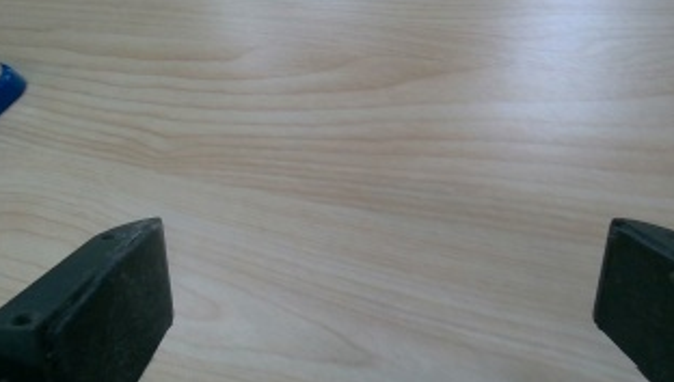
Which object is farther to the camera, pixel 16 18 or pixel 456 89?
pixel 16 18

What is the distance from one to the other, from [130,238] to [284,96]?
0.443 feet

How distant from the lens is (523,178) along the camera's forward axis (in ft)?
0.526

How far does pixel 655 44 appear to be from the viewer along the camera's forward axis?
0.642 ft

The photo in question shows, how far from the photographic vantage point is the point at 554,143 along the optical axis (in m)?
0.169

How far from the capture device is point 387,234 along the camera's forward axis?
0.154m

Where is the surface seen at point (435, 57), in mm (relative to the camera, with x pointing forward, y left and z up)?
(211, -44, 59)

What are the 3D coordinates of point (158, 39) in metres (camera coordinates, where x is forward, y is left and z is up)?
(0.252, 0.094, 0.079)

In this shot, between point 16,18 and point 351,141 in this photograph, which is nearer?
point 351,141

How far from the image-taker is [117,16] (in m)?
0.276

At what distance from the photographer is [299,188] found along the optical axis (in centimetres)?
17.1

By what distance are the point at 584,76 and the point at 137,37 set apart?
8.70 inches

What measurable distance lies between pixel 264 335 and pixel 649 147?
0.473ft

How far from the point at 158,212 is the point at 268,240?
0.150 ft

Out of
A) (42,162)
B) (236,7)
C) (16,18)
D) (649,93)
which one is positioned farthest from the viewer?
(16,18)

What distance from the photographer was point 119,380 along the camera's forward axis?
7.4 cm

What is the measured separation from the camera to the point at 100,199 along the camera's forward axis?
181 mm

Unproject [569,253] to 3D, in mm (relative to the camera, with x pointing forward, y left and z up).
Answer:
(140, -70, -19)

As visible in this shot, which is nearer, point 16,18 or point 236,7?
point 236,7

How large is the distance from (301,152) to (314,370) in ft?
0.282

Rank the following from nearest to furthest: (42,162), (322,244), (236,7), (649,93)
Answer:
(322,244)
(649,93)
(42,162)
(236,7)

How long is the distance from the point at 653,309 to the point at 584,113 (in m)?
0.118

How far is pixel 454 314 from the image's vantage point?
133 millimetres
